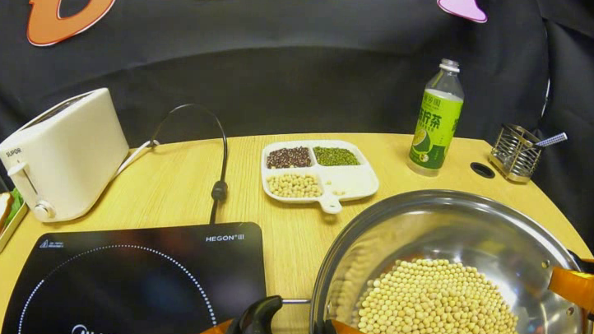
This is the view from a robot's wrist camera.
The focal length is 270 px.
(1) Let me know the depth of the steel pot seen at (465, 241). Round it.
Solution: 21 centimetres.
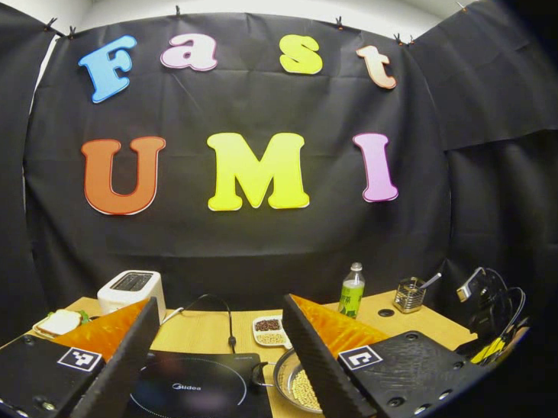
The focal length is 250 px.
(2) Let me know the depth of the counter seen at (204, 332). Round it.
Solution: 49 centimetres.
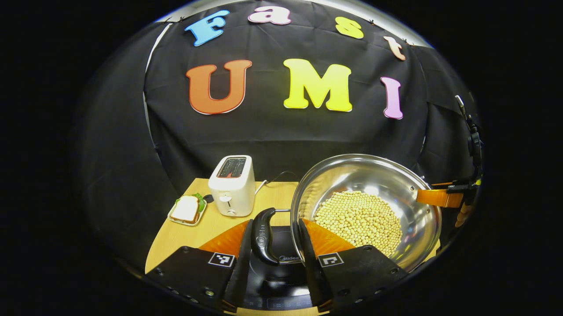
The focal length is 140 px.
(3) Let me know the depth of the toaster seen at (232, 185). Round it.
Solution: 34 centimetres.
